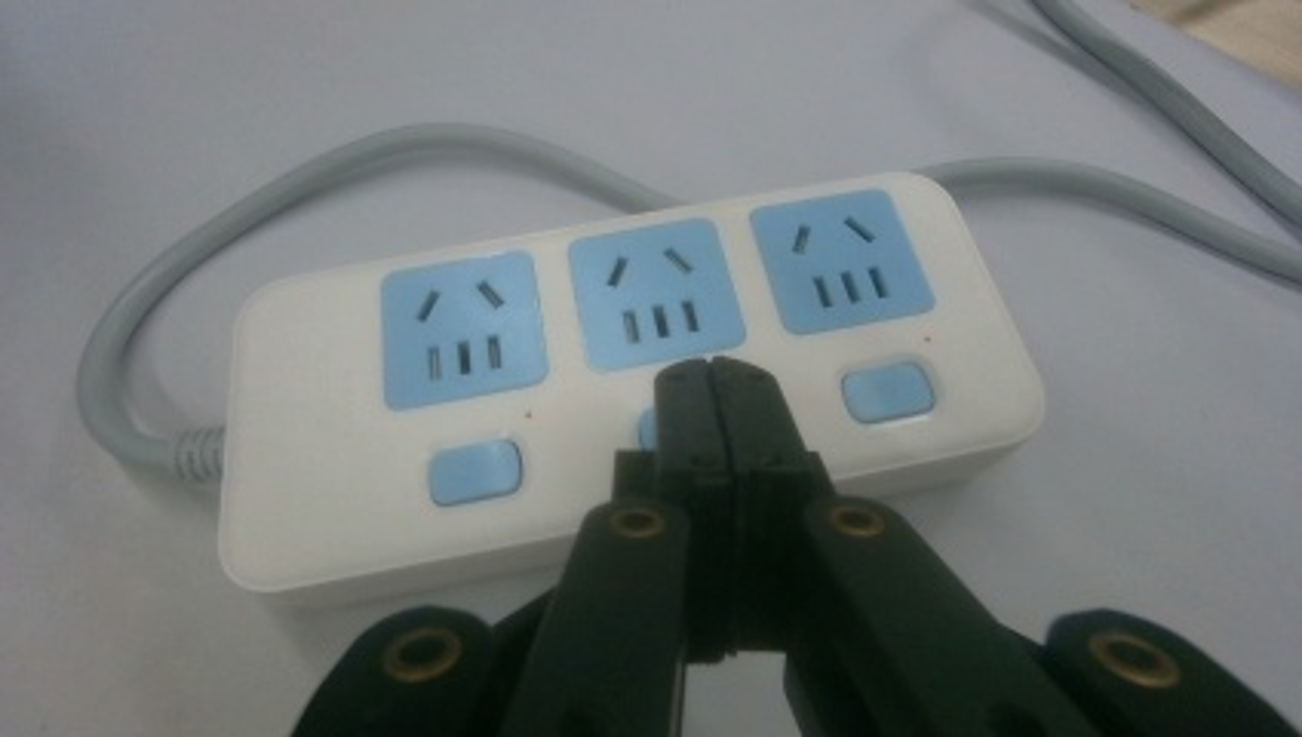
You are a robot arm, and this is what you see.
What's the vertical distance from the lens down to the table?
About 154 millimeters.
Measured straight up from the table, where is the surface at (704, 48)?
About 0 millimeters.
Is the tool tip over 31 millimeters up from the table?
Yes.
